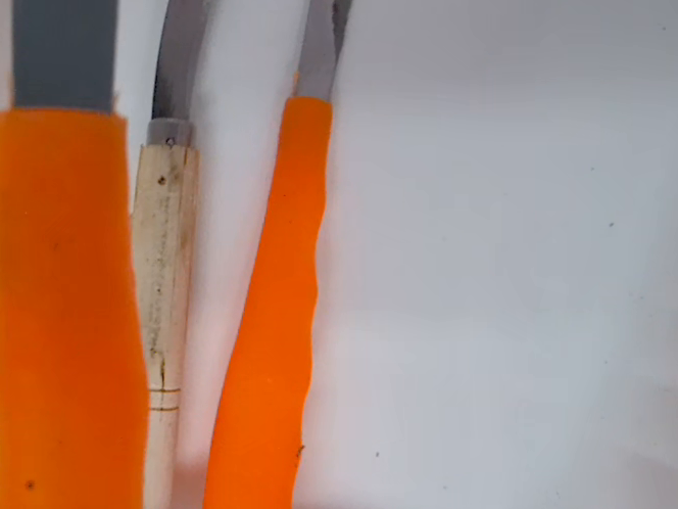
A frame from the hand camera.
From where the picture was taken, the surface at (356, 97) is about 10.3 in away.
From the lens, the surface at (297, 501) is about 10.0 in away.
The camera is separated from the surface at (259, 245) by 9.5 in.
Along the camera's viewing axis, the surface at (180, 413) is 9.8 in out.
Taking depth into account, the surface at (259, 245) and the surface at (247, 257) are 0.5 in apart.
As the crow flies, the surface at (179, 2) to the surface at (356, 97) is 2.7 in.
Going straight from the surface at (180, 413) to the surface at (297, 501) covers 2.0 in.
